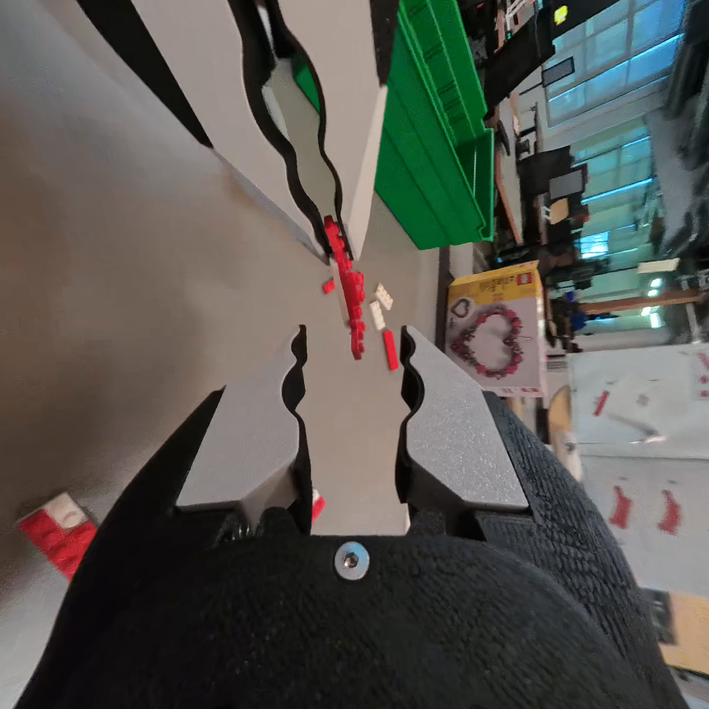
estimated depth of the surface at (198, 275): 19 centimetres
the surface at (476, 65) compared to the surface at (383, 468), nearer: the surface at (383, 468)
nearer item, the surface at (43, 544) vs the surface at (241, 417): the surface at (241, 417)
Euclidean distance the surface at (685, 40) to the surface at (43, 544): 838 centimetres
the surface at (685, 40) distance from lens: 455 centimetres
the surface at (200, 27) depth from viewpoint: 8 centimetres
